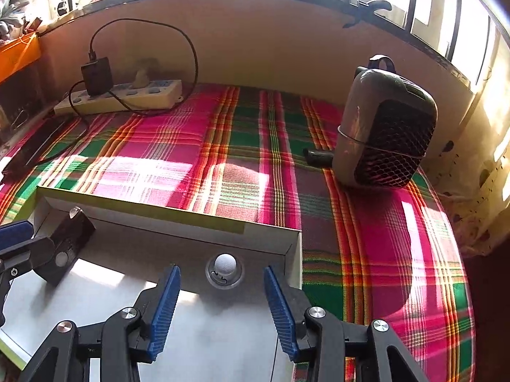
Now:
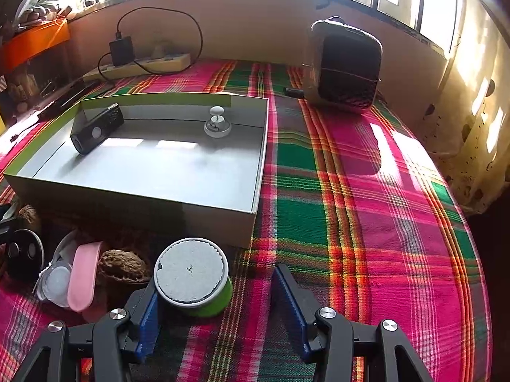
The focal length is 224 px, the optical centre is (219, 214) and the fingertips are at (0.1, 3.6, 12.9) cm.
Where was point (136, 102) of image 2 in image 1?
[105, 206]
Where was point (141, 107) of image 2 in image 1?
[113, 213]
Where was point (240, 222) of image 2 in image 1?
out of view
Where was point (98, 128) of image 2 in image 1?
[63, 254]
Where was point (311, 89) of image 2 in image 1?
[345, 167]
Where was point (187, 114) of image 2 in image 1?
[182, 232]
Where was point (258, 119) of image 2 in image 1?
[280, 247]
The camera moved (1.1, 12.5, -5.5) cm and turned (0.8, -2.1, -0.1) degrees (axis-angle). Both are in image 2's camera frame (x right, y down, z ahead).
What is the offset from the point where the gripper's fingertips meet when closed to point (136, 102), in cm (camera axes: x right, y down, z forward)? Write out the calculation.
Match in image 1: (105, 206)
Lens distortion: too large to triangulate
Depth by eye ≈ 22.3 cm
Right of the camera ≈ -9.6 cm
Down from the camera ≈ -13.0 cm
Offset = (right, down, depth) - fingertips = (-9.6, -13.0, 22.3) - (0.1, 3.6, 12.9) = (-9.7, -16.6, 9.4) cm
Would the fingertips close on that exact spot? no
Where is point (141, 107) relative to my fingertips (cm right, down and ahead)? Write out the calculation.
Match in image 1: (113, 213)
Lens distortion: too large to triangulate
Depth by eye ≈ 22.7 cm
Right of the camera ≈ -9.1 cm
Down from the camera ≈ -12.4 cm
Offset = (right, down, depth) - fingertips = (-9.1, -12.4, 22.7) - (0.1, 3.6, 12.9) = (-9.2, -16.0, 9.8) cm
Would the fingertips close on that exact spot? no
